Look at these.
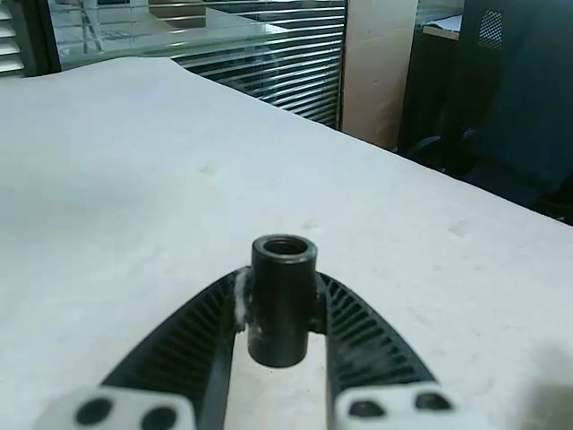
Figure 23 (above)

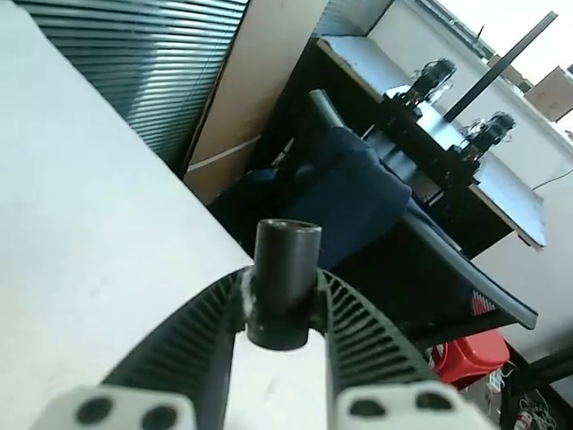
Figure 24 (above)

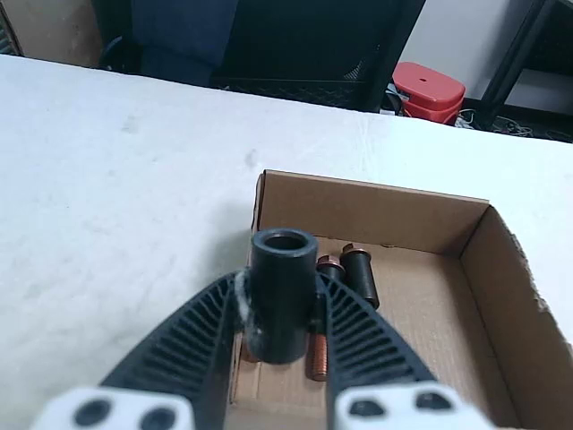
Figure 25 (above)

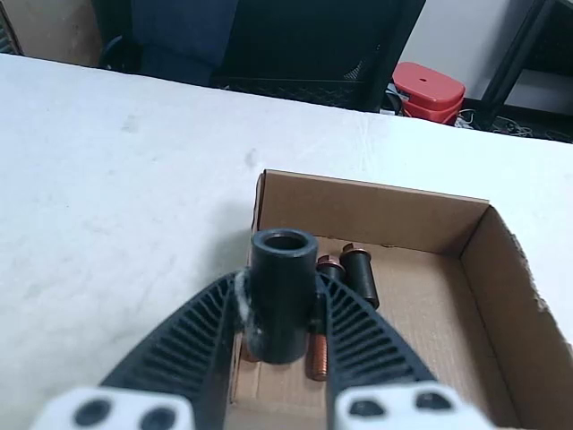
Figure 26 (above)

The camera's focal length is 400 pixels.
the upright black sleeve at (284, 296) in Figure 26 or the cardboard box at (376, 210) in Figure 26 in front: the upright black sleeve
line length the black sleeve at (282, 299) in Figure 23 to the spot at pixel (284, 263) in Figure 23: 0.01 m
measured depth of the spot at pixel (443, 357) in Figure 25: 0.24 m
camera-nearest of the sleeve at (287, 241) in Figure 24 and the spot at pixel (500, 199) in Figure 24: the sleeve at (287, 241) in Figure 24
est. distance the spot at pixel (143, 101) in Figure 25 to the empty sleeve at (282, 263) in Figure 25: 0.35 m
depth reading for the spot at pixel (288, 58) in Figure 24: 1.52 m
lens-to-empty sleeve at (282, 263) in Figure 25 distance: 0.11 m
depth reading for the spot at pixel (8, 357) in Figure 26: 0.20 m
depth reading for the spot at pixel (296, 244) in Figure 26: 0.13 m
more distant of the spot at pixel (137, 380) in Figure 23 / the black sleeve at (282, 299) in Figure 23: the black sleeve at (282, 299) in Figure 23
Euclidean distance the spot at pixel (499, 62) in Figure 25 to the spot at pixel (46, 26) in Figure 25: 1.98 m
